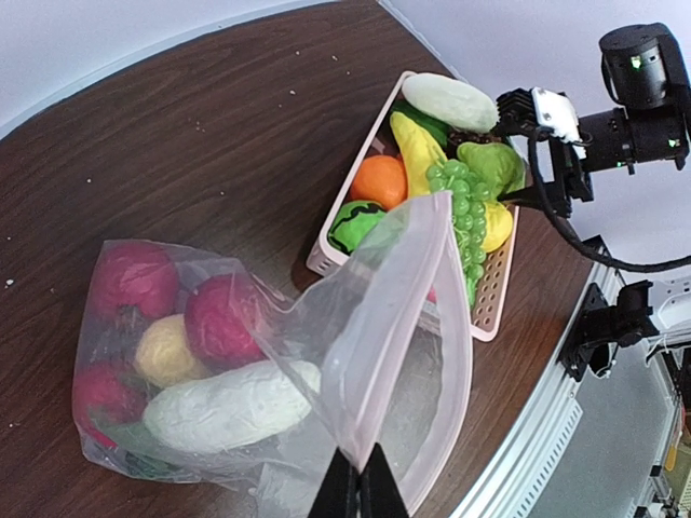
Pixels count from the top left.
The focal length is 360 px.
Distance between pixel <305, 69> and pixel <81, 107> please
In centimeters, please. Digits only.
30.8
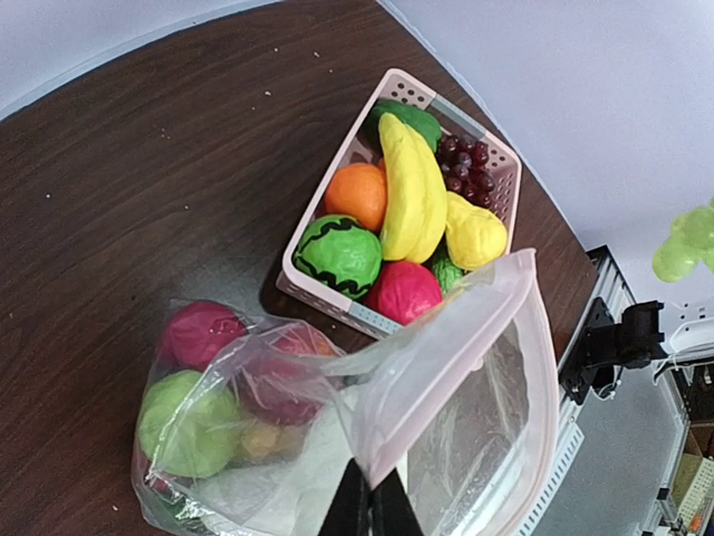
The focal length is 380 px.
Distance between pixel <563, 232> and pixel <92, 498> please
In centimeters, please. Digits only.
74.1
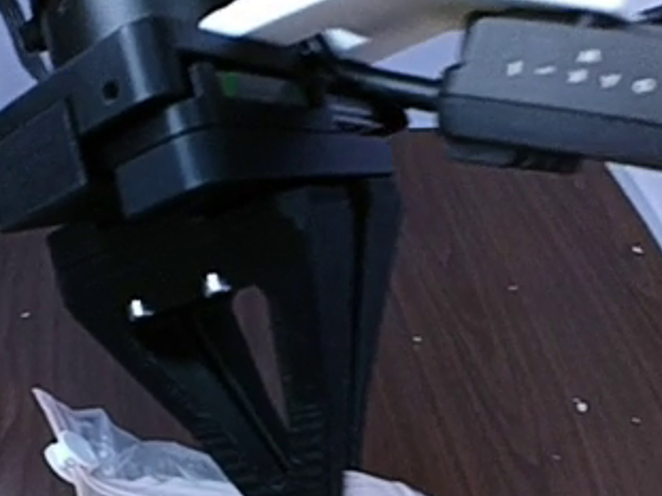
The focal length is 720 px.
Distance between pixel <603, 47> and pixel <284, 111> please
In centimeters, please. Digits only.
5.5
